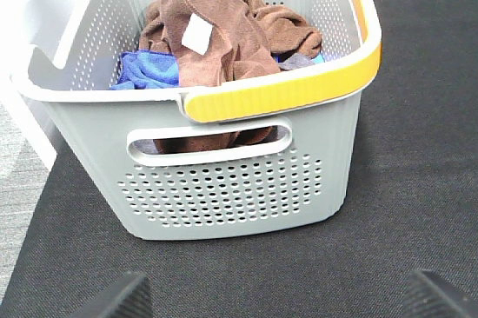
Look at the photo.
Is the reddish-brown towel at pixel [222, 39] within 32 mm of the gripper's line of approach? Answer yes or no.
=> no
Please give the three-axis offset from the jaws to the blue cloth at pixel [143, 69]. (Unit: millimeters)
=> left 143 mm, up 27 mm, forward 402 mm
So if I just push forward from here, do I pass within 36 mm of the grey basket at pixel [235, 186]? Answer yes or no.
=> no
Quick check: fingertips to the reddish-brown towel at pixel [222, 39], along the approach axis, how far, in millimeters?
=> about 386 mm
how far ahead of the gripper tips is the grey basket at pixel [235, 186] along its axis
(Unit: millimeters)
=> about 238 mm
